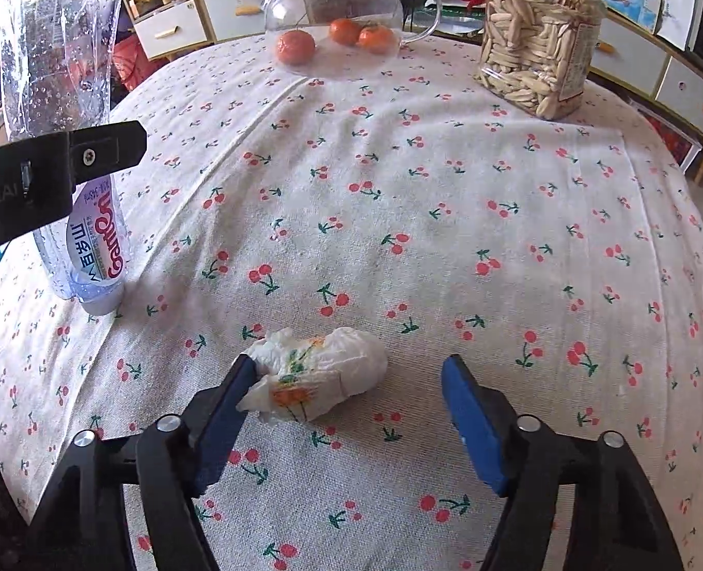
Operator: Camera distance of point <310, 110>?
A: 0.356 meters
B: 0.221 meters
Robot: B
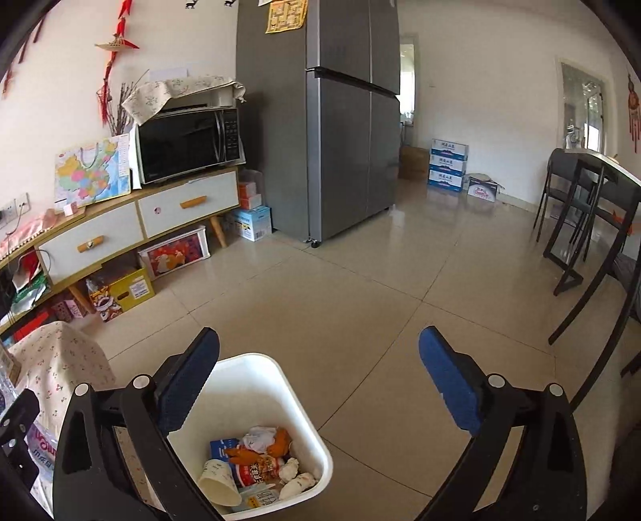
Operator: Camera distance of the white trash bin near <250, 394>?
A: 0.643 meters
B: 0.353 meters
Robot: B
